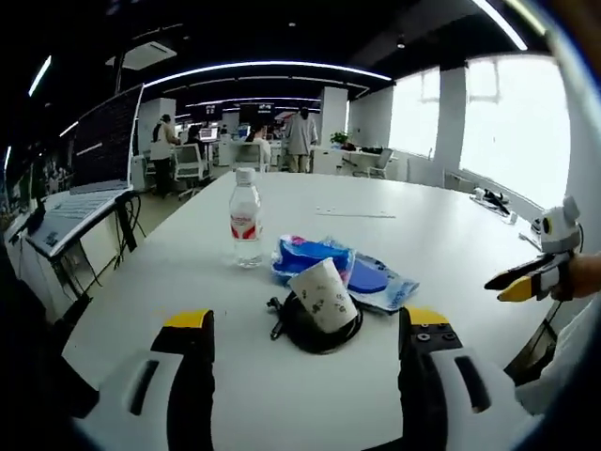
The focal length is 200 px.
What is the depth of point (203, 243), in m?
0.407
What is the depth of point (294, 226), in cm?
51.5
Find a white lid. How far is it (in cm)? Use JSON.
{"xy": [245, 174], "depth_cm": 28.7}
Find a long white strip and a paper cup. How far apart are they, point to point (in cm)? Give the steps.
Long white strip: pixel (247, 63), depth ~ 304.4 cm
Paper cup: pixel (317, 286), depth ~ 21.7 cm
Difference in the image plane ~ 369.8 cm
Depth difference = 304.4 - 21.7 = 282.7 cm
Distance = sqrt(difference in the image plane**2 + depth difference**2) = sqrt(369.8**2 + 282.7**2) = 465.5 cm
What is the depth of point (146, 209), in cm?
228.8
